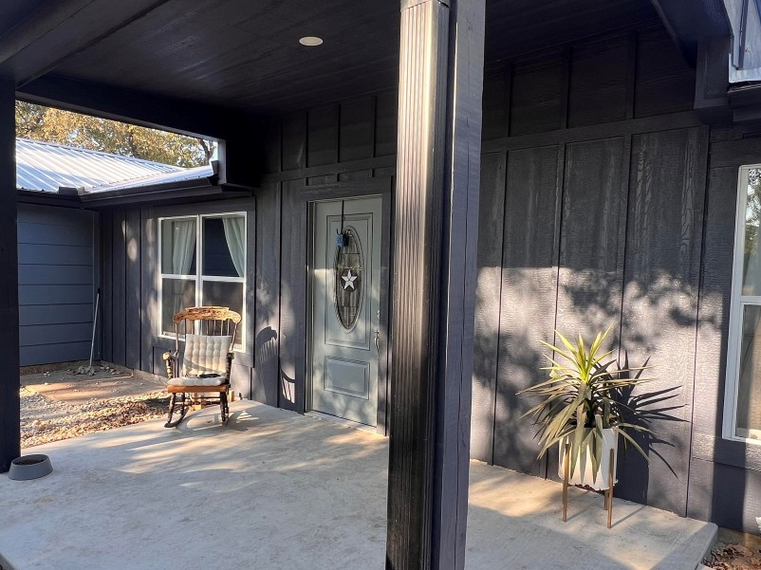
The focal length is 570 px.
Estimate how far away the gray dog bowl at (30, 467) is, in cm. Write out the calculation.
Endpoints: (8, 472), (52, 466)
True size ≈ 27.8 cm
Apparent size = √((52 - 8)² + (472 - 466)²) = 44 px
Depth = focal length × true size / apparent size = 570 × 27.8 / 44 = 360.1 cm
